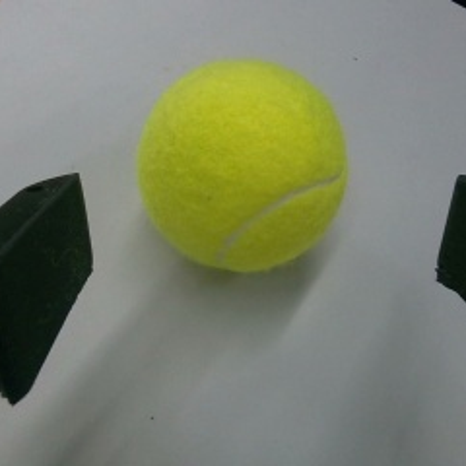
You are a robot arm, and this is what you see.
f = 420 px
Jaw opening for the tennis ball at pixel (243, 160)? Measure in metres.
~0.060 metres
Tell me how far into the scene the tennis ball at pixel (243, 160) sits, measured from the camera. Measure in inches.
~4.2 inches
